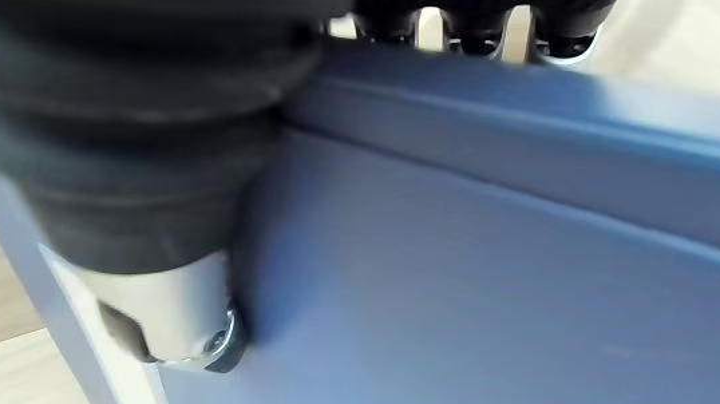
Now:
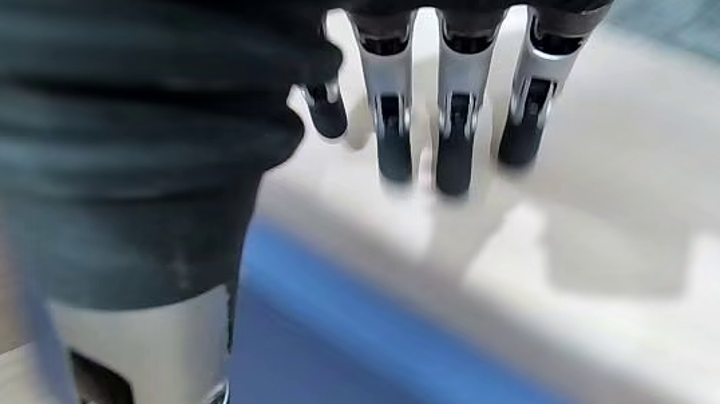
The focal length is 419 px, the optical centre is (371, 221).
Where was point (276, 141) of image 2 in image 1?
on the gripper
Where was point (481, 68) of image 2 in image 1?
moved
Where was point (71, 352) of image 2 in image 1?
on the gripper
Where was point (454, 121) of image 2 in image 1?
moved
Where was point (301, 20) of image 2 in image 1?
on the gripper
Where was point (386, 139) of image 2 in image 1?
moved
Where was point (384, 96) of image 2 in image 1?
moved
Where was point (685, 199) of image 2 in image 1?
out of view
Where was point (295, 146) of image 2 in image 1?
on the gripper
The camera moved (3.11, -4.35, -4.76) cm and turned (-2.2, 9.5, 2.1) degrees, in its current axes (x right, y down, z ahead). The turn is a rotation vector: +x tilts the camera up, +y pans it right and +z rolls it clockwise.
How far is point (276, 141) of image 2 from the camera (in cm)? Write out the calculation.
In image 1: it moves with the camera, so can't triangulate
Depth ≈ 6.1 cm
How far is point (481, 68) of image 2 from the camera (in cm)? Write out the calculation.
In image 1: it moved, so can't triangulate
Depth ≈ 12.0 cm
